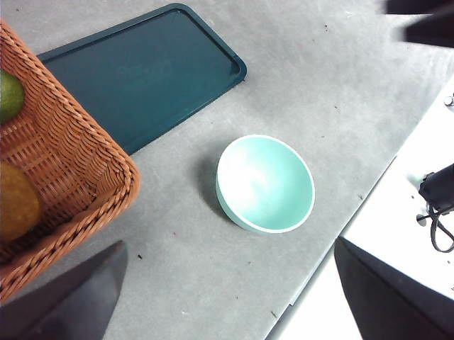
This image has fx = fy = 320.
Q: If the gripper moved a little to the right in this view, would it get closer to the fruit @ (x=21, y=207)?
A: no
Q: If you stood in front of the camera looking at it, would the fruit @ (x=21, y=207) be on your right?
A: yes
Q: Of right or left, which half of the picture lacks the part of the tray @ (x=144, y=74)?
A: right
